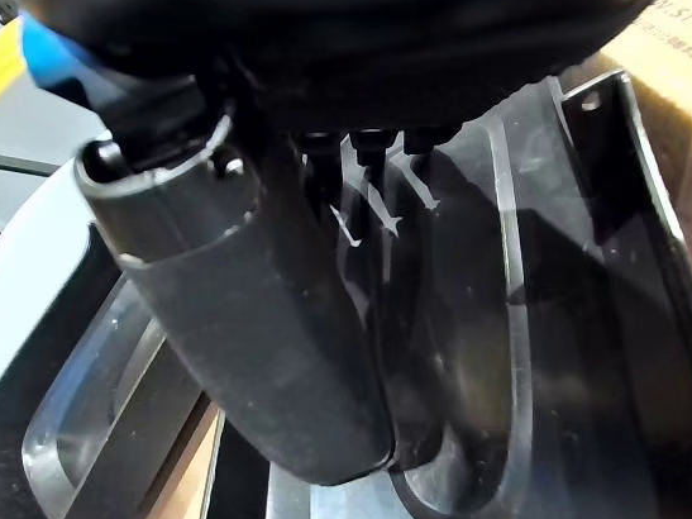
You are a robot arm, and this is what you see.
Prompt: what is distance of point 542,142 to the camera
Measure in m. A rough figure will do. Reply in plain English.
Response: Point 542,142 sits about 0.12 m away.

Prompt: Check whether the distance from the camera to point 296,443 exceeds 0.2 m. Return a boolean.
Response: false

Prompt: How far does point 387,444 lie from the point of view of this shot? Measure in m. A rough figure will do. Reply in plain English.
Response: About 0.09 m.

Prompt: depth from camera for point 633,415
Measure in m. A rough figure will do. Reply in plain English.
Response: 0.09 m from the camera.

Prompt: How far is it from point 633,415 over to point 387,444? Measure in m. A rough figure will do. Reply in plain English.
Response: Around 0.05 m.

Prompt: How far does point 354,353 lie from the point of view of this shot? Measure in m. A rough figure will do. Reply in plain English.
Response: The depth is 0.08 m.

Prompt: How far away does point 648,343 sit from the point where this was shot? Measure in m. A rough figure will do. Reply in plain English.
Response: Around 0.09 m.

